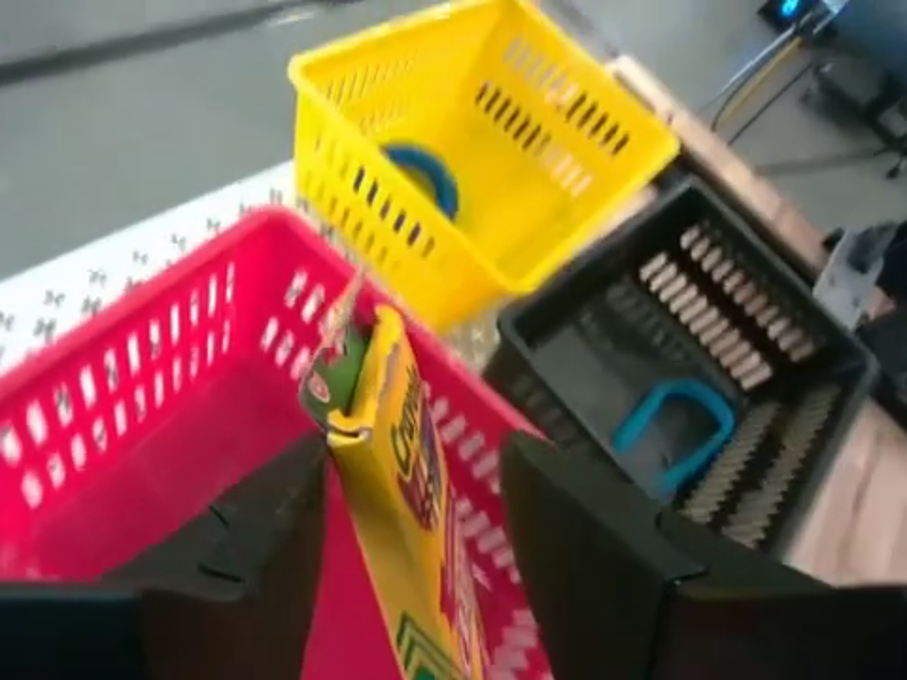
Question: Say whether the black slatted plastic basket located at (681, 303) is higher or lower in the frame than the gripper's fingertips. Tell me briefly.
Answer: In the frame, the black slatted plastic basket located at (681, 303) appears higher than the gripper's fingertips.

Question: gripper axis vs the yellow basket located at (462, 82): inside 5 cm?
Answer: no

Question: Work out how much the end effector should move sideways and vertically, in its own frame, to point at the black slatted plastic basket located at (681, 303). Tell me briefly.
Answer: Shift 14.4 cm to the right and 2.7 cm down.

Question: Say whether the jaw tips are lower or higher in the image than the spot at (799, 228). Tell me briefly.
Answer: The jaw tips are lower in the image.

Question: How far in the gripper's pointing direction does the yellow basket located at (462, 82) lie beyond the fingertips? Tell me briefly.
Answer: Something like 24.8 cm.

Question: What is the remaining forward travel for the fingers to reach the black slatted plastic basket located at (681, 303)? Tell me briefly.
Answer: About 19.2 cm.

